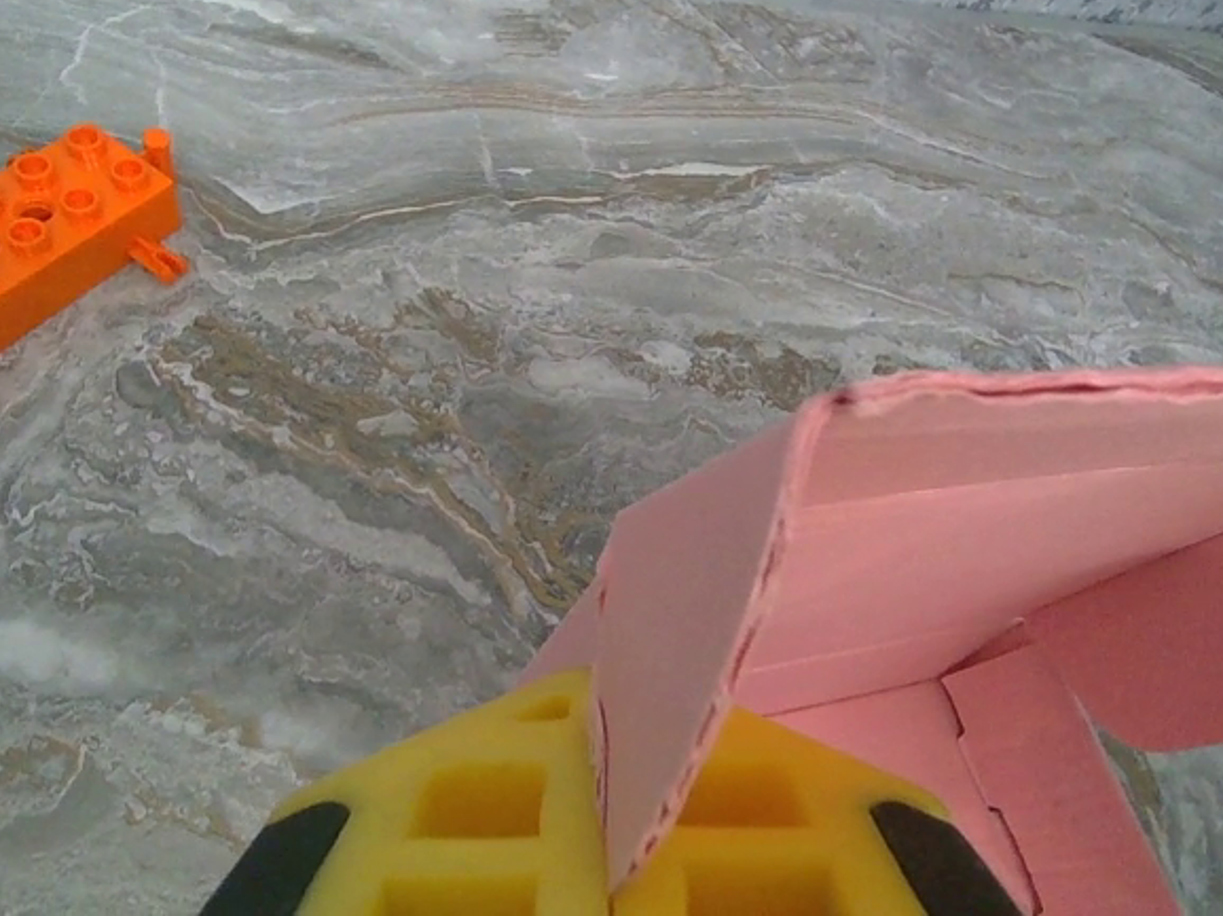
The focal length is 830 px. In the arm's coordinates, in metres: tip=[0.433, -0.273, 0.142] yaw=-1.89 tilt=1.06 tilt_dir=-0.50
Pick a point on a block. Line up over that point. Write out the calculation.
Block: at (24, 261)
Going straight down, the gripper lands at: (606, 721)
Offset right in the picture ≈ -0.125 m
Offset up in the picture ≈ 0.125 m
Picture right, in the arm's axes = (cos(yaw), sin(yaw)) = (cos(-1.89), sin(-1.89)) = (-0.314, -0.949)
Picture up, in the arm's axes = (-sin(yaw), cos(yaw)) = (0.949, -0.314)
Move = offset right * picture right + offset up * picture up = -0.125 * (-0.314, -0.949) + 0.125 * (0.949, -0.314) = (0.158, 0.079) m
Target = tip + move = (0.433, -0.273) + (0.158, 0.079) = (0.591, -0.194) m
Distance to move = sqrt(0.158^2 + 0.079^2) = 0.177 m
Lined up before moving (within 0.02 m)? 0.177 >= 0.02, so no
